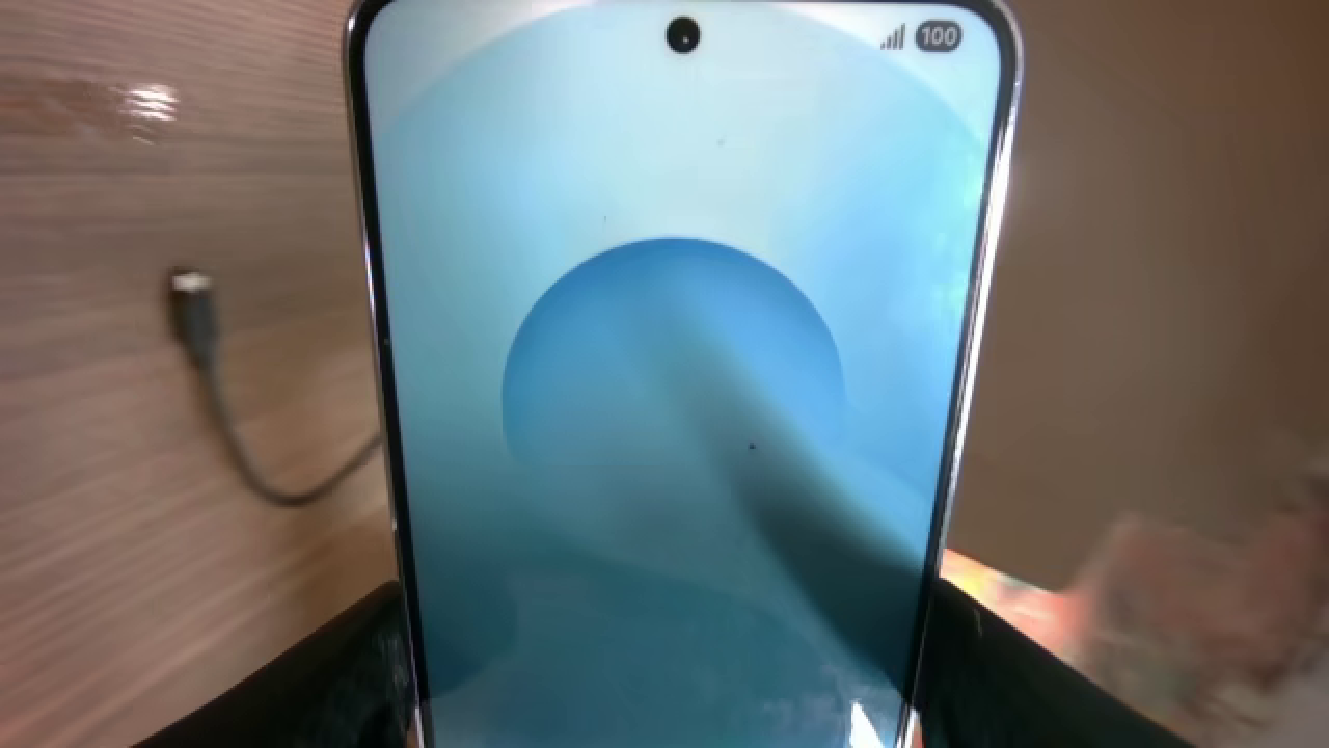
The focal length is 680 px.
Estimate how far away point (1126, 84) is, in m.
0.719
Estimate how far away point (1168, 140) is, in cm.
72.3
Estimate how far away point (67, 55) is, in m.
0.180
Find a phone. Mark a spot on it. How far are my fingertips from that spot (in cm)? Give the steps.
Where the fingertips would meet: pixel (658, 614), depth ≈ 9.5 cm
Phone: pixel (686, 183), depth ≈ 6.7 cm
Ahead = object depth − fingertip depth = 6.7 − 9.5 = -2.8 cm
Right of the fingertips ≈ 0.3 cm
Down from the fingertips ≈ -5.3 cm
Straight-line distance = √(ahead² + right² + down²) = √((-2.8)² + 0.3² + (-5.3)²) = 6.0 cm
